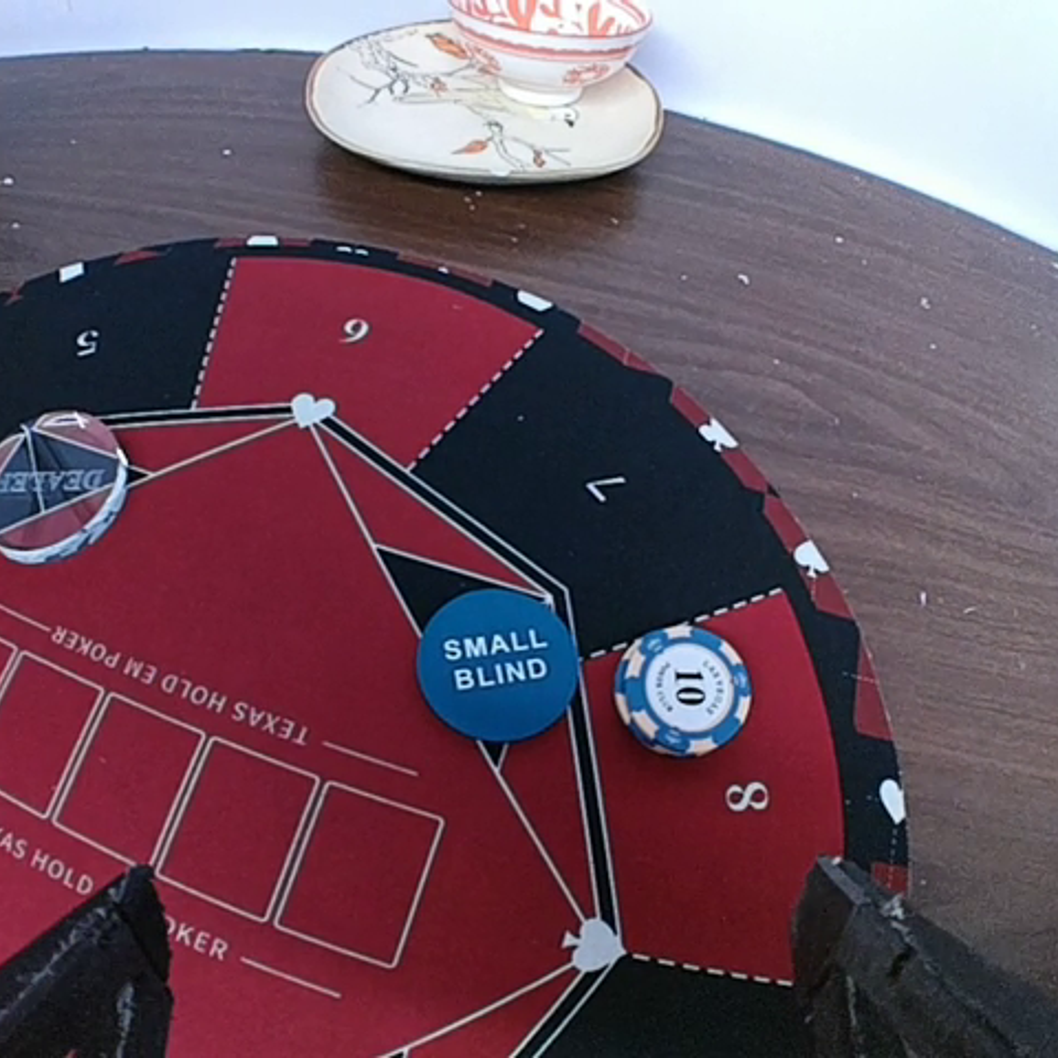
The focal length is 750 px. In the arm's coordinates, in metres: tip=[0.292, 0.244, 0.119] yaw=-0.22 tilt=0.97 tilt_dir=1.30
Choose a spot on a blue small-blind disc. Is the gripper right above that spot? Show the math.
Blue small-blind disc: at (497, 660)
Where the gripper would land: (465, 931)
Offset right in the picture: about 0.010 m
Offset up in the picture: about 0.080 m
Picture right, in the arm's axes = (cos(yaw), sin(yaw)) = (cos(-0.22), sin(-0.22)) = (0.976, -0.218)
Picture up, in the arm's axes = (-sin(yaw), cos(yaw)) = (0.218, 0.976)
Move = offset right * picture right + offset up * picture up = 0.010 * (0.976, -0.218) + 0.080 * (0.218, 0.976) = (0.027, 0.076) m
Goal = tip + move = (0.292, 0.244) + (0.027, 0.076) = (0.319, 0.320) m
Length of the move = sqrt(0.027^2 + 0.076^2) = 0.081 m
Lined up (within 0.02 m)? 0.081 >= 0.02, so no
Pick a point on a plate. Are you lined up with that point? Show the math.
Plate: at (400, 98)
Where the gripper would land: (465, 931)
Offset right in the picture: about -0.037 m
Offset up in the picture: about 0.408 m
Picture right, in the arm's axes = (cos(yaw), sin(yaw)) = (cos(-0.22), sin(-0.22)) = (0.976, -0.218)
Picture up, in the arm's axes = (-sin(yaw), cos(yaw)) = (0.218, 0.976)
Move = offset right * picture right + offset up * picture up = -0.037 * (0.976, -0.218) + 0.408 * (0.218, 0.976) = (0.053, 0.406) m
Goal = tip + move = (0.292, 0.244) + (0.053, 0.406) = (0.345, 0.650) m
Length of the move = sqrt(0.053^2 + 0.406^2) = 0.409 m
Lined up (within 0.02 m)? 0.409 >= 0.02, so no
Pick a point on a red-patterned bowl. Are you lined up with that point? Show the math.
Red-patterned bowl: at (545, 49)
Where the gripper would land: (465, 931)
Offset right in the picture: about 0.040 m
Offset up in the picture: about 0.372 m
Picture right, in the arm's axes = (cos(yaw), sin(yaw)) = (cos(-0.22), sin(-0.22)) = (0.976, -0.218)
Picture up, in the arm's axes = (-sin(yaw), cos(yaw)) = (0.218, 0.976)
Move = offset right * picture right + offset up * picture up = 0.040 * (0.976, -0.218) + 0.372 * (0.218, 0.976) = (0.120, 0.354) m
Goal = tip + move = (0.292, 0.244) + (0.120, 0.354) = (0.412, 0.598) m
Length of the move = sqrt(0.120^2 + 0.354^2) = 0.374 m
Lined up (within 0.02 m)? 0.374 >= 0.02, so no
